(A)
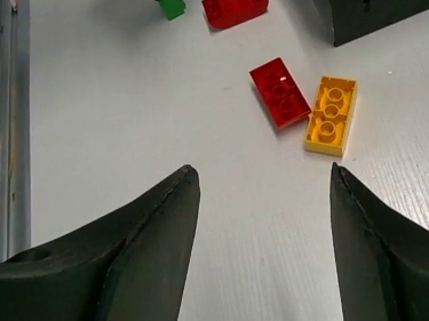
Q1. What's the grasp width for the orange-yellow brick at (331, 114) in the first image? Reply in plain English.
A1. Something like 3.6 centimetres.

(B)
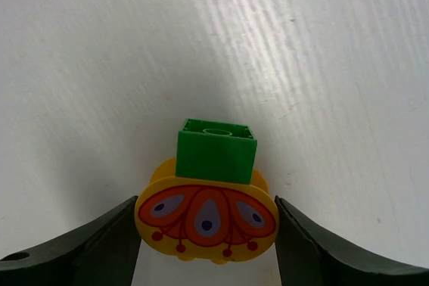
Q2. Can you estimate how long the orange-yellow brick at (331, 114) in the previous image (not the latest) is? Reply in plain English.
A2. Roughly 6.9 centimetres at its longest.

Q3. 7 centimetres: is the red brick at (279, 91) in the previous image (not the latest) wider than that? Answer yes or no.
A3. No.

